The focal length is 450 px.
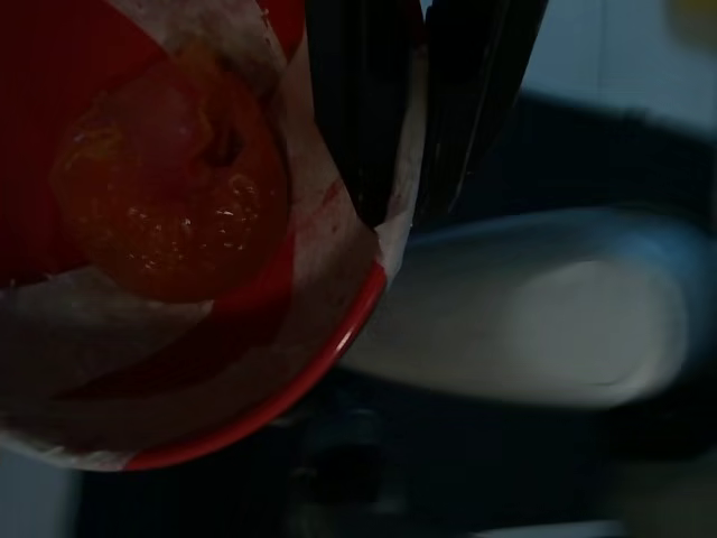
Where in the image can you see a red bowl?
(258,415)

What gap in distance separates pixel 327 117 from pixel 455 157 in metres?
0.022

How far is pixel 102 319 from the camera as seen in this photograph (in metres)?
0.135

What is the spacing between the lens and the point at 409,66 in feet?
0.213

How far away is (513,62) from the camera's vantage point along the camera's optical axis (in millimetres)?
65

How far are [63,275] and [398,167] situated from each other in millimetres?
122

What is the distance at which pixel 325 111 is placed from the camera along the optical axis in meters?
0.068

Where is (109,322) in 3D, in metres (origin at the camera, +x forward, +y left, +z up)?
(0.135, 0.077, -0.014)

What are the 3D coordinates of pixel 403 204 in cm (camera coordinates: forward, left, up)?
(7.2, -0.7, 1.2)

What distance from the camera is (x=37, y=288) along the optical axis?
13.5cm

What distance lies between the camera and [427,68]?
66 mm

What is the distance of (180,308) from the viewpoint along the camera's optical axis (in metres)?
0.138

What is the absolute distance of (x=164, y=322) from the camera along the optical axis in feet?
0.450

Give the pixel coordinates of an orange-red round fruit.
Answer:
(168,202)
